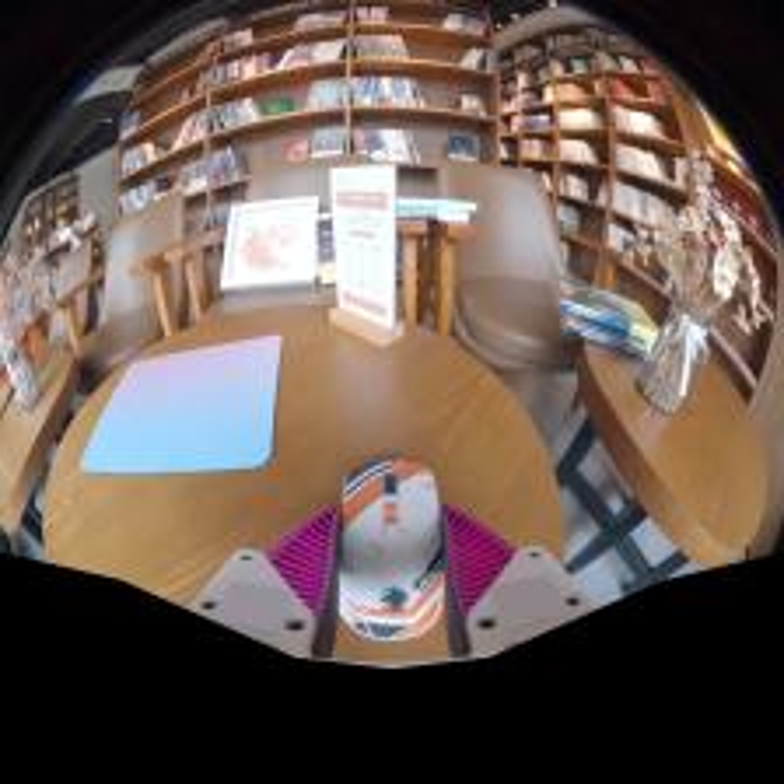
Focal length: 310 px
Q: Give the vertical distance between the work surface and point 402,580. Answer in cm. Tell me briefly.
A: It's 5.7 centimeters up.
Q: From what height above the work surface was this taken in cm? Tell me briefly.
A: It's 20.2 centimeters up.
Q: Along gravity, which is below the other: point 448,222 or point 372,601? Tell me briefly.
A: It's point 372,601.
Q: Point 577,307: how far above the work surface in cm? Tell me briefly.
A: It's 4.1 centimeters up.
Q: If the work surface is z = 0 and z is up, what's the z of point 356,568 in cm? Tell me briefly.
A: It's 6.1 centimeters up.
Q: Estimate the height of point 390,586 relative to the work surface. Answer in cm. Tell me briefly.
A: It's 5.6 centimeters up.
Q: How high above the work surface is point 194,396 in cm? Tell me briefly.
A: It's 0.0 centimeters up.
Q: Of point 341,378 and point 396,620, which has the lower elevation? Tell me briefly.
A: It's point 341,378.
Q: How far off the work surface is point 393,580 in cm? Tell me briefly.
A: It's 5.8 centimeters up.
